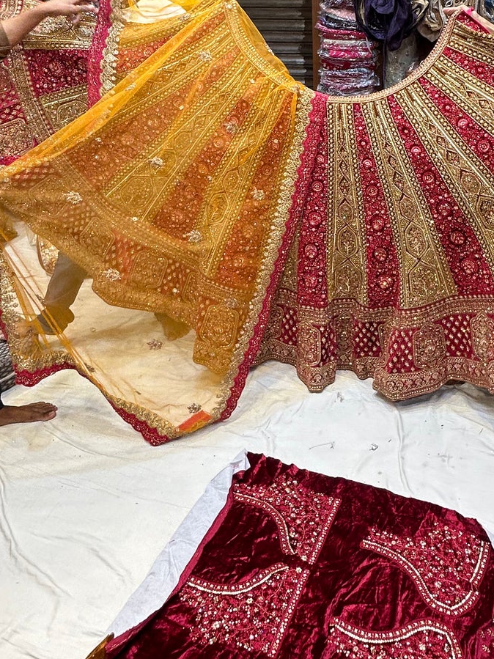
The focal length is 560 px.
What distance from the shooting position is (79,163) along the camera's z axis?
60.8 inches

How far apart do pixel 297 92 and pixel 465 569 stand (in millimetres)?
1328

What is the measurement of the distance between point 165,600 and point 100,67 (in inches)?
54.4

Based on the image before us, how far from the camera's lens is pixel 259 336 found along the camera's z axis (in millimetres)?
1787

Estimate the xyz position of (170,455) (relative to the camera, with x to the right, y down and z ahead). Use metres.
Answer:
(-0.20, 0.34, 1.79)

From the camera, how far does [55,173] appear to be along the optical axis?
5.02 ft

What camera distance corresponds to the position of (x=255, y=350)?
71.1 inches

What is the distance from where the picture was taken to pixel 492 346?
160cm

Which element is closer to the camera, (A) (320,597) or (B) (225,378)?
(A) (320,597)

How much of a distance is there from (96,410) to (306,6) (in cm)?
254

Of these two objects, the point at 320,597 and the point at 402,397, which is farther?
the point at 402,397

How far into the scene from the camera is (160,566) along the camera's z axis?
1.48 m

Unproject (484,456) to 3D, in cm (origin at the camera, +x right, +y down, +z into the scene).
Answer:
(71, 36, 167)

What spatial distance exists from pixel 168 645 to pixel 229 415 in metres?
0.67

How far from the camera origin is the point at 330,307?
182 centimetres

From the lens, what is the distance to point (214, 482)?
65.2 inches

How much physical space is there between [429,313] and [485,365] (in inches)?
8.8

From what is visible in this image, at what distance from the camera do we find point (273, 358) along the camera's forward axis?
2.00 m

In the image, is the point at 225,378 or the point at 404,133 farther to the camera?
the point at 225,378

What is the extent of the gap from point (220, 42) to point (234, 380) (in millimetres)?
1023

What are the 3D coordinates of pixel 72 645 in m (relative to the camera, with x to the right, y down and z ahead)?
(-0.34, 0.62, 1.38)
